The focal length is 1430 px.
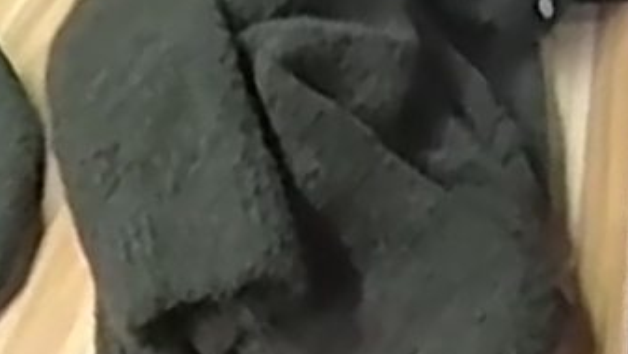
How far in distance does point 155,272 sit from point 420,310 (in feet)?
0.386

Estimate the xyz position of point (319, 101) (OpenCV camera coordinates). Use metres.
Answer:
(0.003, -0.035, 0.664)

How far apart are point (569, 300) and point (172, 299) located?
18.0 cm

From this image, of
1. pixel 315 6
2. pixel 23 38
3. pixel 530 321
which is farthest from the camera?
pixel 23 38

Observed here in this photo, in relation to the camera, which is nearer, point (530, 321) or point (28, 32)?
point (530, 321)

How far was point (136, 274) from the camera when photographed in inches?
24.60

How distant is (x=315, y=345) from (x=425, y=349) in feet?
0.165

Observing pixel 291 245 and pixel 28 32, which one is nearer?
pixel 291 245

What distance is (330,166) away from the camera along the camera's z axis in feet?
2.172

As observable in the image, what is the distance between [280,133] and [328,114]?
0.96 inches

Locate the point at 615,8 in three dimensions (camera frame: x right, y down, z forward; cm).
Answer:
(17.8, -10.0, 83.3)

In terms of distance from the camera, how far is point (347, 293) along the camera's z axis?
0.661 meters

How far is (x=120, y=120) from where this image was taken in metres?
0.688

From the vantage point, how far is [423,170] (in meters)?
0.691

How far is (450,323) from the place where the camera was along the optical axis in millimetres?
629

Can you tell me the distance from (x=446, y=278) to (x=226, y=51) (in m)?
0.147

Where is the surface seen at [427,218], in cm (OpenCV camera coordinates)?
(5.2, 1.9, 65.9)

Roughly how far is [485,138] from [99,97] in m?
0.188

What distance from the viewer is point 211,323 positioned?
2.091 ft

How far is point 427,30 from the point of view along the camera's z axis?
2.465 feet

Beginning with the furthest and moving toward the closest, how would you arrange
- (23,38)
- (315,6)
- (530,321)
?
(23,38)
(315,6)
(530,321)

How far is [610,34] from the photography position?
0.801 metres
